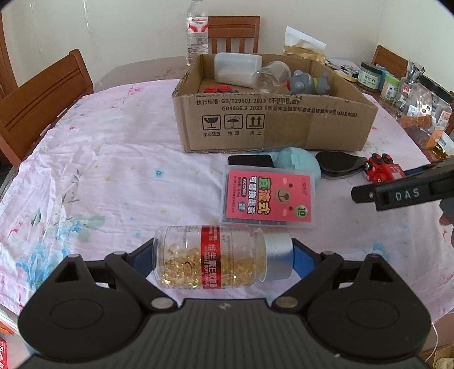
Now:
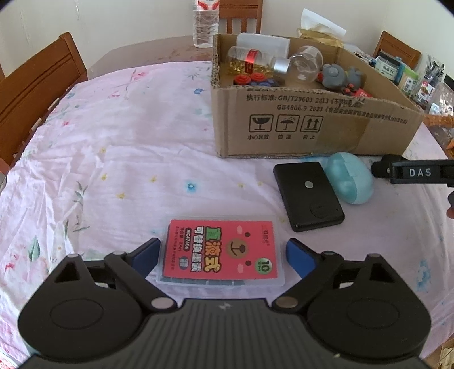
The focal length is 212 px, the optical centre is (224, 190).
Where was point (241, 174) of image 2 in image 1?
[198, 164]
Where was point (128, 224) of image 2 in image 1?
[109, 197]
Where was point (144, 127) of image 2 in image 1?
[132, 131]
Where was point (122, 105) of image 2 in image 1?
[118, 115]
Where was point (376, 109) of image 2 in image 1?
[317, 104]
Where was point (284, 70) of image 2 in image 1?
[250, 81]
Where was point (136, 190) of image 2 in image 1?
[118, 175]
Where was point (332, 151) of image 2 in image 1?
[282, 146]
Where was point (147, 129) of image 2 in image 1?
[134, 132]
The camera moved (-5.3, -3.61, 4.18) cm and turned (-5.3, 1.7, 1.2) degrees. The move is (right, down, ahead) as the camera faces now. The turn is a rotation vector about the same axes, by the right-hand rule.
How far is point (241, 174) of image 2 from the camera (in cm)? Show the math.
Same point in image 1: (198, 164)
Lens distortion: small
Corrected for the turn = (198, 164) rotated by (5.3, -1.7, -1.2) degrees = (190, 144)
Shift in x = 190 - 241 = -51 px
Pixels from centre = 190 - 224 = -34 px
Depth = (focal length * move right - pixels from centre * move ahead) / shift = (212 * (-5.3) - (-34) * 4.18) / (-51) = (-1123.6 - (-142.12)) / (-51) = -981.48 / (-51) = 19.2 cm
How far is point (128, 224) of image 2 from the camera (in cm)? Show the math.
Same point in image 1: (109, 197)
Lens distortion: too large to triangulate
Depth ~ 16.1 cm
